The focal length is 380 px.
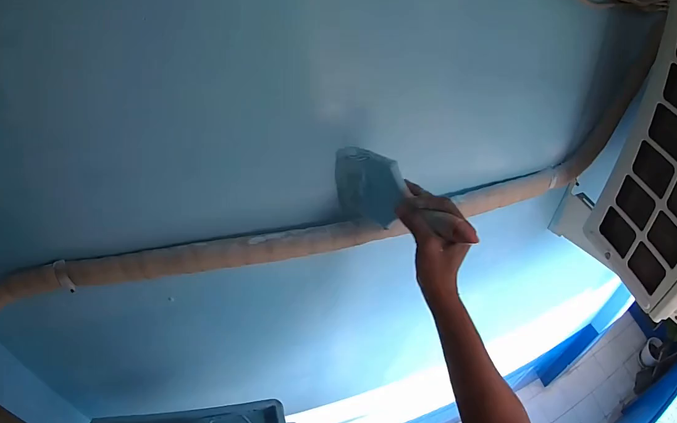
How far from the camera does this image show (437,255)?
44.0 centimetres

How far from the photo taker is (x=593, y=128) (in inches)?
26.50

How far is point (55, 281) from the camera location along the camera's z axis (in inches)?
16.64

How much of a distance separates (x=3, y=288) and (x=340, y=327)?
0.676m

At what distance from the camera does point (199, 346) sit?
0.723 meters

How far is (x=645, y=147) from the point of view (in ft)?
1.654

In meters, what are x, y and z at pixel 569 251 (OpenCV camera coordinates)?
(0.794, 0.129, 1.121)

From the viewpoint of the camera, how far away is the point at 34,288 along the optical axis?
1.339ft

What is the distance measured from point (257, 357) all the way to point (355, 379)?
336mm

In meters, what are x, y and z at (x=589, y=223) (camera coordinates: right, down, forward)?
(0.514, 0.021, 0.652)

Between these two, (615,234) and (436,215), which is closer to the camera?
(436,215)

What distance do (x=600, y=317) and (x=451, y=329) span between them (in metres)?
2.534

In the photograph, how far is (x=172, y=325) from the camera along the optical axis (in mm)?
662

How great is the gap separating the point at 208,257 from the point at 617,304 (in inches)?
107.59

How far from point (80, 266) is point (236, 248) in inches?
8.97

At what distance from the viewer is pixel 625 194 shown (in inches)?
21.96

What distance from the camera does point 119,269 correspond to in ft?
1.470

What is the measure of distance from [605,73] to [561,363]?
273.9 cm

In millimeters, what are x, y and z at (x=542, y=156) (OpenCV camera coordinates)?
(417, -112, 688)
